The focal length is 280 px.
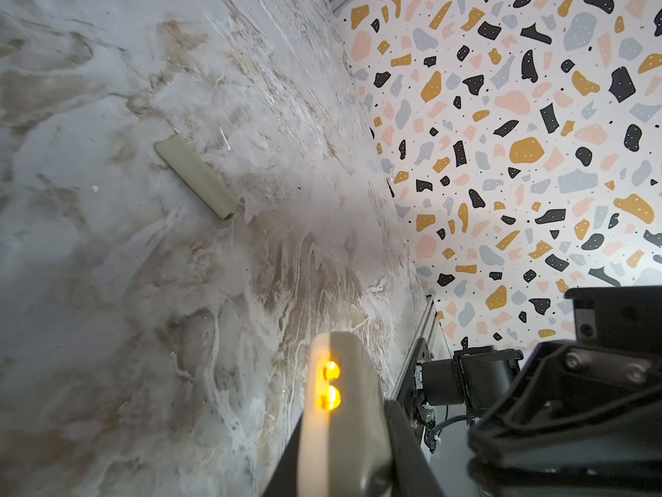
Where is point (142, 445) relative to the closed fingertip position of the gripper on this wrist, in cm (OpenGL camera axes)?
(-9.2, -3.0, -4.0)

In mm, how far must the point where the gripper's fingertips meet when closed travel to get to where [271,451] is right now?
127

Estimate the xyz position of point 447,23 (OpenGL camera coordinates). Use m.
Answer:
(0.263, 0.467, -0.628)

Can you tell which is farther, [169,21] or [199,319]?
[169,21]

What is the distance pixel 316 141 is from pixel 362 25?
19.64 inches

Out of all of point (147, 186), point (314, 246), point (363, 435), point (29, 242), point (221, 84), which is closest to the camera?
point (363, 435)

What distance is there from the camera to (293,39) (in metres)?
0.426

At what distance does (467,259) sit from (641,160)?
1.221 ft

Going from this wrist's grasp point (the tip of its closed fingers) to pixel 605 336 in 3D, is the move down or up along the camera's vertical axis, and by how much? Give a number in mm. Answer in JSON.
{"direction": "up", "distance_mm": 18}

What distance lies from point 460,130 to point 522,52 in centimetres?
17.5

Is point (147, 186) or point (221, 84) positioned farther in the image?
point (221, 84)

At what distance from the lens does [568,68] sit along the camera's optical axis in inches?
21.81

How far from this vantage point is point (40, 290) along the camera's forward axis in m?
0.121

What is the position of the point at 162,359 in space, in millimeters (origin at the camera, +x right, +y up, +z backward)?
(-87, -54, -149)

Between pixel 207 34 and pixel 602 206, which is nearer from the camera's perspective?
pixel 207 34

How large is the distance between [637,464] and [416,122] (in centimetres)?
70.8

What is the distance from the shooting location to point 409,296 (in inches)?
21.72

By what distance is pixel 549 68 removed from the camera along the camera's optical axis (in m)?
0.566

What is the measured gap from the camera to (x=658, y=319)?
0.097m

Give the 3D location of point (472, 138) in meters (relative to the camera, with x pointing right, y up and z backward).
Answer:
(0.333, 0.239, -0.641)

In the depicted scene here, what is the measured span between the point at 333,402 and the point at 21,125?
0.174m

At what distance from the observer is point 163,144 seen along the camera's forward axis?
187 millimetres

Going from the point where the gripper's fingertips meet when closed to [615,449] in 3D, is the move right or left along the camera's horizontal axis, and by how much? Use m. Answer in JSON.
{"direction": "right", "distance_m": 0.078}

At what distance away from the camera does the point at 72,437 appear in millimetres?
114

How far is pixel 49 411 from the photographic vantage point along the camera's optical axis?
112 millimetres

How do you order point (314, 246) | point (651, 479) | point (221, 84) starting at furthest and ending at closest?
1. point (314, 246)
2. point (221, 84)
3. point (651, 479)

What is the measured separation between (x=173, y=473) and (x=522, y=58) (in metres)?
0.812
